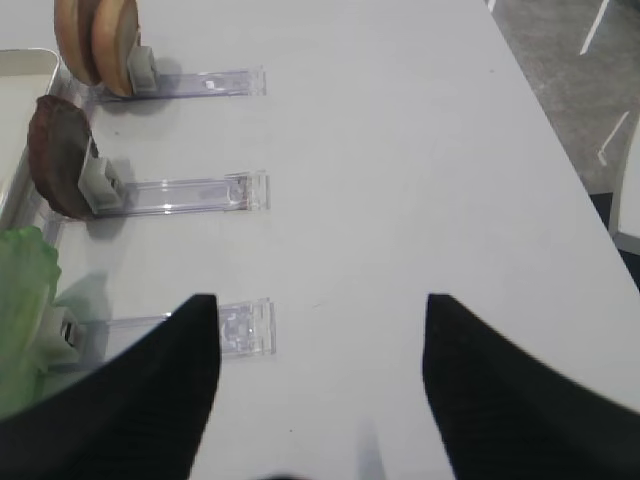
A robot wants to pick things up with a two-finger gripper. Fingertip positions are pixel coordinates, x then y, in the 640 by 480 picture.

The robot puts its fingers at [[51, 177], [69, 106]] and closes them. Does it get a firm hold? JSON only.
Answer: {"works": false, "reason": "slips"}

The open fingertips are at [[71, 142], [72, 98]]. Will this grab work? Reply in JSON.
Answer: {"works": false, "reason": "finger_hits_object"}

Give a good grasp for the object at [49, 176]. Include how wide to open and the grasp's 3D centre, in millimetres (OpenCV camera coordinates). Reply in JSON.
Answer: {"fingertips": [[13, 186], [100, 110]], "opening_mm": 87, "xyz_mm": [-191, -57, 357]}

